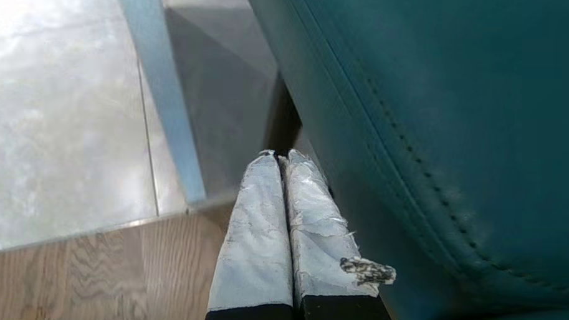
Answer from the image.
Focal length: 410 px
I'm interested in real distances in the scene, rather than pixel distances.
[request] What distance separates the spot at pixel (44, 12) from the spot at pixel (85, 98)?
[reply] Looks like 0.372 metres.
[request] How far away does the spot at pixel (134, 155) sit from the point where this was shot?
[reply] Roughly 0.860 metres.
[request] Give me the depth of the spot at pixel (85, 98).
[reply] Approximately 0.937 metres.
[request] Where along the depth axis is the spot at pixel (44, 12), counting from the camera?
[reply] Around 1.101 metres.
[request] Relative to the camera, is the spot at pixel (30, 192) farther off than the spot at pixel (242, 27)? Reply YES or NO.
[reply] NO.
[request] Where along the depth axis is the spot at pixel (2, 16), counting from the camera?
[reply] The camera is 1.081 metres from the spot at pixel (2, 16).
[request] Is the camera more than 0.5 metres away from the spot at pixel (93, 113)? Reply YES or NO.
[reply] YES.
